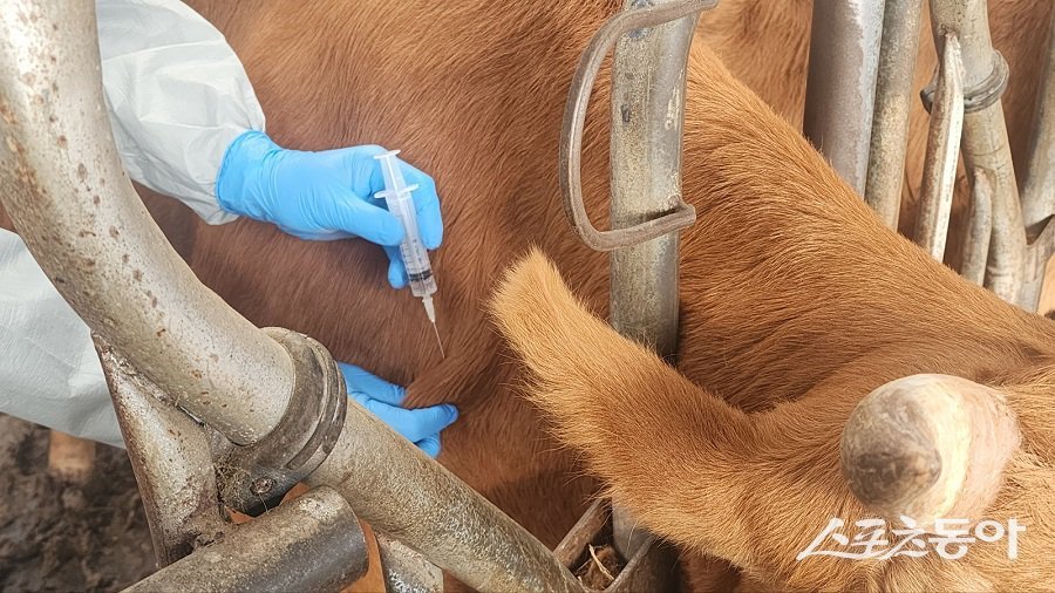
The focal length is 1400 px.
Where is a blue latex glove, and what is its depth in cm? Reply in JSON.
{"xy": [324, 195], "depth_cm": 107.3}
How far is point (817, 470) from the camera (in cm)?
73.0
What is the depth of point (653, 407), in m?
0.79
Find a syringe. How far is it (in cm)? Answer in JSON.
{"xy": [409, 234], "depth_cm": 106.3}
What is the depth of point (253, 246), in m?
1.24
